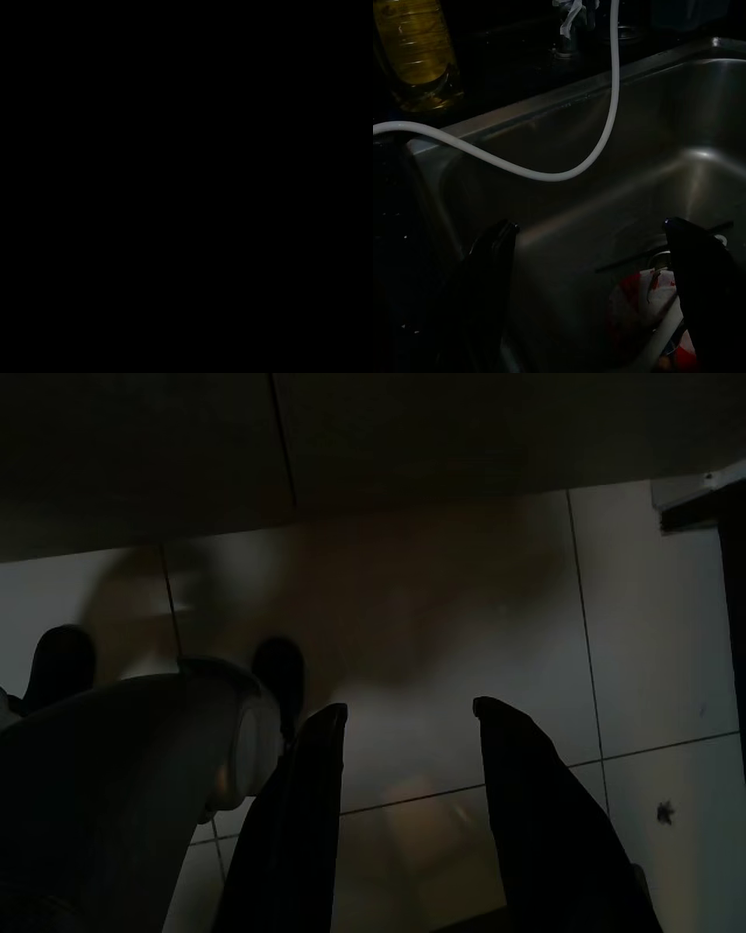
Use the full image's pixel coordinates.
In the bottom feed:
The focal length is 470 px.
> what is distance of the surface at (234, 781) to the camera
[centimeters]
Around 26.2 cm.
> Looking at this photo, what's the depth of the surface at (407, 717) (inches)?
Around 24.6 in.
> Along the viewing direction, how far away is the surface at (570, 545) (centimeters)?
Around 63.9 cm.
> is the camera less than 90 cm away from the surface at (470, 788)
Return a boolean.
True
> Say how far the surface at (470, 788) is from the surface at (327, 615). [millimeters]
Around 307 mm.
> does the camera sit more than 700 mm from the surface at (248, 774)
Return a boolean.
False
